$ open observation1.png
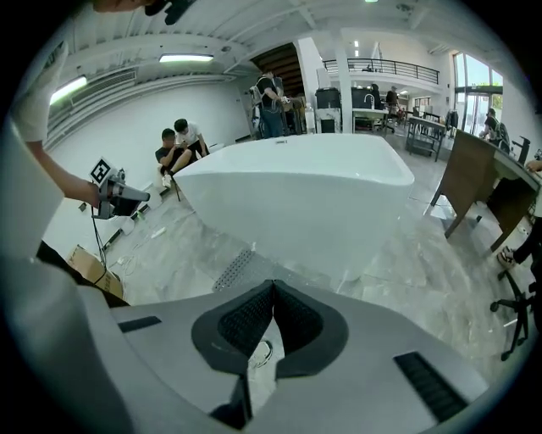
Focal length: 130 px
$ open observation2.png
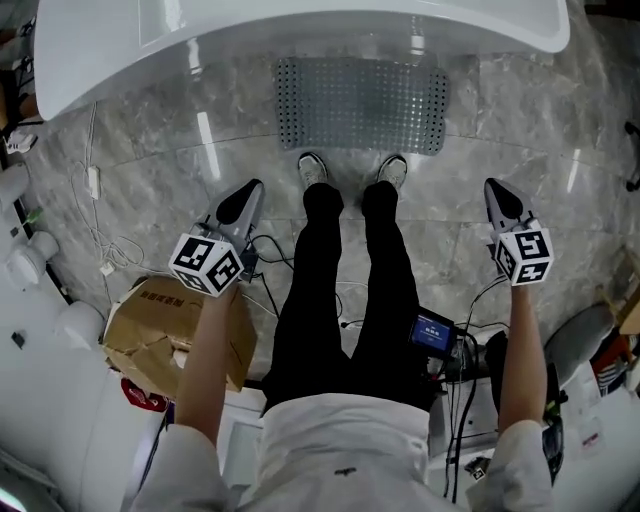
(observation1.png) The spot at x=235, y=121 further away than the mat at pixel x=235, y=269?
Yes.
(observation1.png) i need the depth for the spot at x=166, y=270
87.0 cm.
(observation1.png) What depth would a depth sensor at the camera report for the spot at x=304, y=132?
280.8 cm.
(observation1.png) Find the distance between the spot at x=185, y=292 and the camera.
71.1 cm.
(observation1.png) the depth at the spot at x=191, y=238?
113.2 cm.
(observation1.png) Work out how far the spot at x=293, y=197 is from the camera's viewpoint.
41.2 cm.
